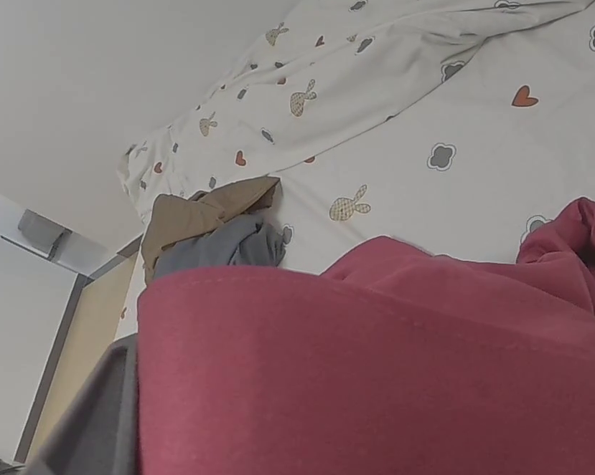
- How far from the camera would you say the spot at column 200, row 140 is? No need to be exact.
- 111cm, roughly.
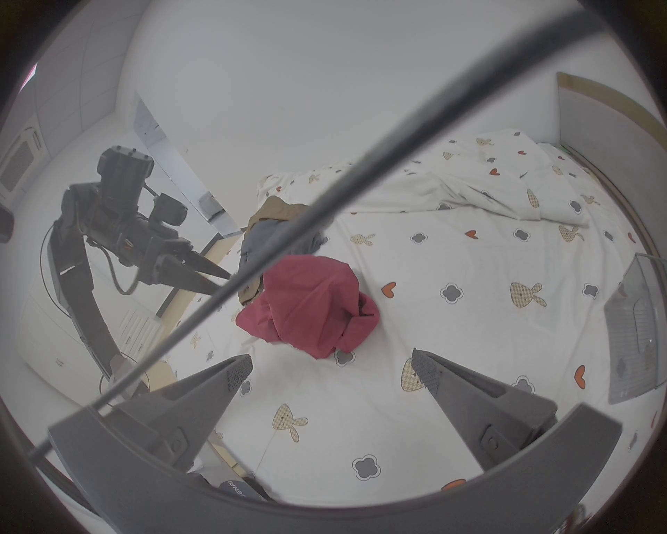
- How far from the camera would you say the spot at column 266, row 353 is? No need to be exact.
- 43cm, roughly.
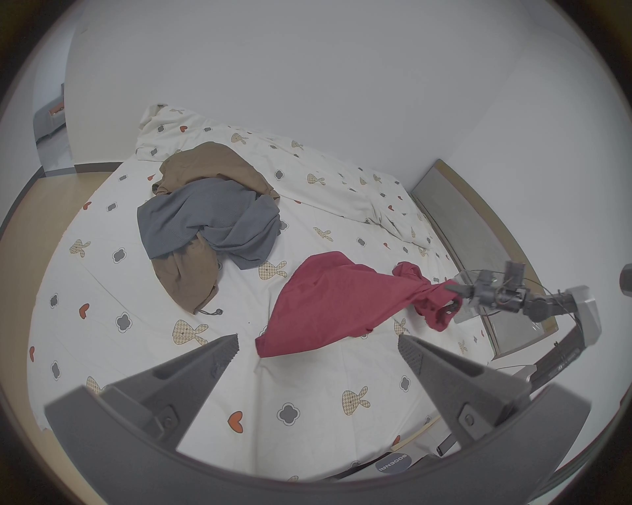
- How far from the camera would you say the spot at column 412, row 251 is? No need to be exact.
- 82cm, roughly.
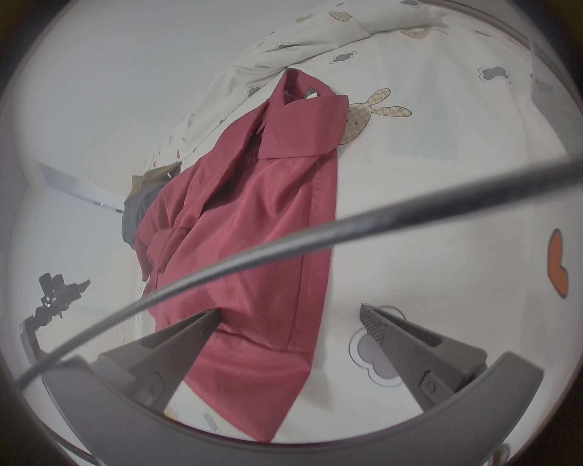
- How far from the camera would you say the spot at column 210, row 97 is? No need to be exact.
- 35cm, roughly.
